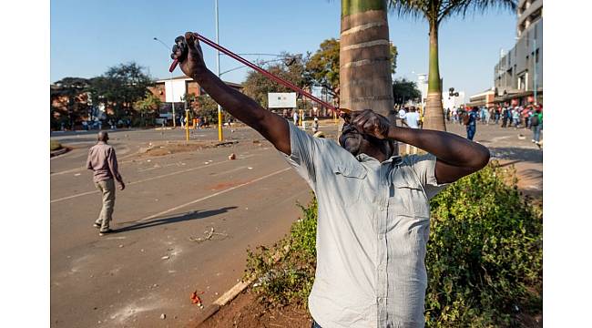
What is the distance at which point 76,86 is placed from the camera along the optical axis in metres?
54.5

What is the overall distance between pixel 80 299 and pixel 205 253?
160 centimetres

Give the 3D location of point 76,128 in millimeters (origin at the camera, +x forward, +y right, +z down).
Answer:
(52781, -27458, -4377)

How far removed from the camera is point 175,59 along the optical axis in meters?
1.79

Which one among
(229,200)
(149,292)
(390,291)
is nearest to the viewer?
(390,291)

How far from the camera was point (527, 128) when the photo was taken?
28.7 metres

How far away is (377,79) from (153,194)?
283 inches

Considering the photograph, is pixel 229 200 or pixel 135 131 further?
pixel 135 131

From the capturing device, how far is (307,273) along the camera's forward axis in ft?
12.3

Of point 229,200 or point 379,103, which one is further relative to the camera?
point 229,200

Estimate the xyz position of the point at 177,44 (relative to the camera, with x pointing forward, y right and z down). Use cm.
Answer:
(177, -50, -50)

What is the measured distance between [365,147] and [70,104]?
58.6 metres

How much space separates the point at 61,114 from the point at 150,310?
183ft

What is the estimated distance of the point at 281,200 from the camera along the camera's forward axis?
845cm

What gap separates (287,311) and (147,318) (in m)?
1.32

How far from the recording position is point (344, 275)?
1717mm

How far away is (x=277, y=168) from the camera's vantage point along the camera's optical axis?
1307 cm

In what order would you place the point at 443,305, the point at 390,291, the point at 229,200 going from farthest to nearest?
the point at 229,200 > the point at 443,305 > the point at 390,291

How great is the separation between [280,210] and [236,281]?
3.09m

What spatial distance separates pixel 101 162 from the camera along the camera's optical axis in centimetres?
665

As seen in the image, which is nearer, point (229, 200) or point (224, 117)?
point (229, 200)

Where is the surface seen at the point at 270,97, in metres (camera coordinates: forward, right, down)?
(33.34, -1.98, -5.21)

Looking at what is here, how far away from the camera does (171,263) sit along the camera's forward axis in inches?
206
